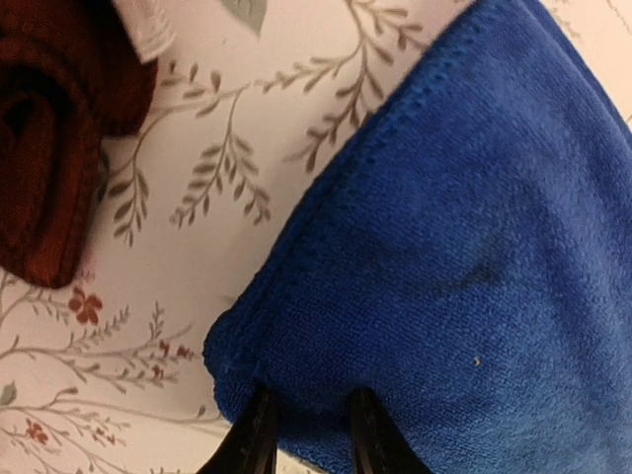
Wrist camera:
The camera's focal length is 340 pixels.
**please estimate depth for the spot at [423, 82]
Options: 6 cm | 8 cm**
8 cm

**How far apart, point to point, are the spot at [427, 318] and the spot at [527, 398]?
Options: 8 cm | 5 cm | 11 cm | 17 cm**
5 cm

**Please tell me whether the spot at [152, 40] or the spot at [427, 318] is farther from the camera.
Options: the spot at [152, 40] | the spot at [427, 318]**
the spot at [427, 318]

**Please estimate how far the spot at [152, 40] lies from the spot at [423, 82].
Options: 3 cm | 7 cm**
7 cm

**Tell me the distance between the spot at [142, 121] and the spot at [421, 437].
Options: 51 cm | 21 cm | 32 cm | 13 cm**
13 cm

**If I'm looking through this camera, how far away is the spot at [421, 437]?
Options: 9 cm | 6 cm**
9 cm

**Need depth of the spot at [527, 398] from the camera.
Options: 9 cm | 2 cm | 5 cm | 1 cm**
9 cm

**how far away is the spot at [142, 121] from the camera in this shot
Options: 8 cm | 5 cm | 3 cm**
8 cm

